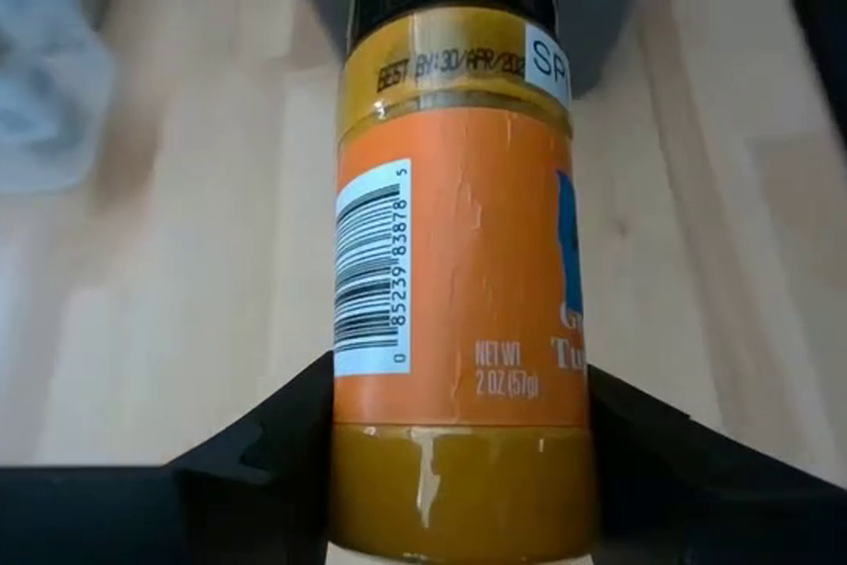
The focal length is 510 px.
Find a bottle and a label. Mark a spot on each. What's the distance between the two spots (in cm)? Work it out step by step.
Bottle: pixel (465, 471), depth ≈ 6.6 cm
Label: pixel (471, 361), depth ≈ 7.0 cm
Difference across the image ≈ 1.4 cm
Depth difference = 7.0 - 6.6 = 0.4 cm
Total distance = √(difference across the image² + depth difference²) = √(1.4² + 0.4²) = 1.5 cm
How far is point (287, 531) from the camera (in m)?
0.064
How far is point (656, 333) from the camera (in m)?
0.268
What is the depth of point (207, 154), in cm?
35.7
